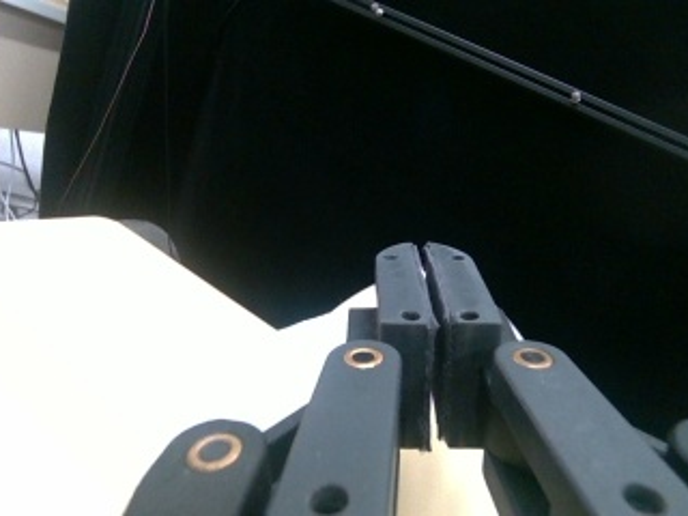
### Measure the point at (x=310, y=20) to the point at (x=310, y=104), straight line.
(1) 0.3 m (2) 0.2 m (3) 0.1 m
2

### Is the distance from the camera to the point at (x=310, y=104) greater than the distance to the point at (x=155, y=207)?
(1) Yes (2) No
2

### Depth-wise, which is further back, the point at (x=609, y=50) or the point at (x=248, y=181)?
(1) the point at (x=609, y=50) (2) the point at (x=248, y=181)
2

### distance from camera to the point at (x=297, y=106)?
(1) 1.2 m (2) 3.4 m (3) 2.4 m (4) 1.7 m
1

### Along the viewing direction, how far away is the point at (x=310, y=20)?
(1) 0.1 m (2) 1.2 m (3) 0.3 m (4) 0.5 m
2

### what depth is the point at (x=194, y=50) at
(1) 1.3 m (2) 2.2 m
1

